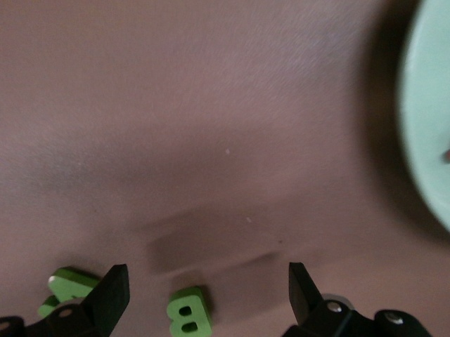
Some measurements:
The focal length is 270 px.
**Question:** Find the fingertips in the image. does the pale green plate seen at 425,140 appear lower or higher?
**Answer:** Higher.

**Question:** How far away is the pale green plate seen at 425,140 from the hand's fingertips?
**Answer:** 14.0 centimetres.

